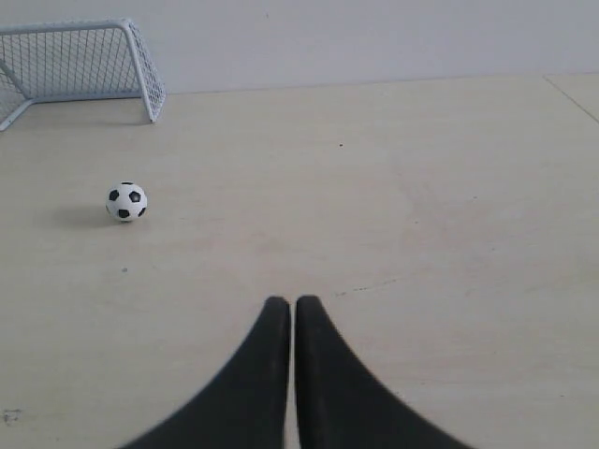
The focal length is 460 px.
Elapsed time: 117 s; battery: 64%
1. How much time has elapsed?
117 s
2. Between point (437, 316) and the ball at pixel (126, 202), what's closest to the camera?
point (437, 316)
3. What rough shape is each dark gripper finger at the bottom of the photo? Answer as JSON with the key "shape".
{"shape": "triangle"}
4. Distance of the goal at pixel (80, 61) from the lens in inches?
24.5 inches
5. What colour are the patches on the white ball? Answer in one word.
Black
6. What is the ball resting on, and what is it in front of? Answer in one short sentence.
The ball is on the pale floor in front of the goal.
